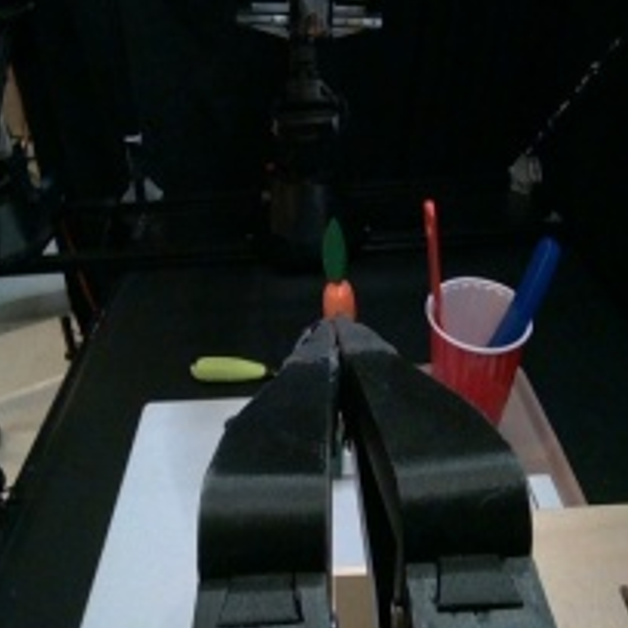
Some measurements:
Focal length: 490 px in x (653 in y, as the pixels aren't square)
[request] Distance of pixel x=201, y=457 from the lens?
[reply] 487 mm
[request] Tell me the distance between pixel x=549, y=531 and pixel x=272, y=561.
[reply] 211 mm
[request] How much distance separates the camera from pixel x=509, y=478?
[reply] 74 mm
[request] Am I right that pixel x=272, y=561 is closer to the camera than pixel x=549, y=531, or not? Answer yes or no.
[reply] yes
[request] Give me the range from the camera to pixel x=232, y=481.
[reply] 75 mm
